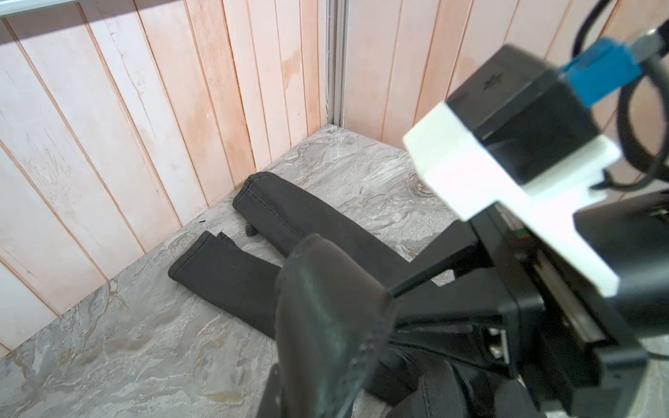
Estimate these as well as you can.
The surface at (467, 125) is at a depth of 10.5 centimeters.
Of the surface at (340, 180) and the surface at (92, 187), the lower depth value goes to the surface at (92, 187).
The 3D distance between the surface at (421, 271) and the surface at (181, 335) comes to 36.5 centimeters.
The estimated distance from the surface at (340, 180) to the surface at (467, 125) is 52.7 centimeters.
The z-distance from the camera to the surface at (421, 271) is 16.9 centimeters.
The vector from the surface at (258, 94) to the surface at (92, 187) has a length of 32.3 centimeters.
In this image, the depth of the surface at (181, 335) is roughly 38.9 centimeters.
From the lens, the surface at (258, 94) is about 56.4 centimeters away.
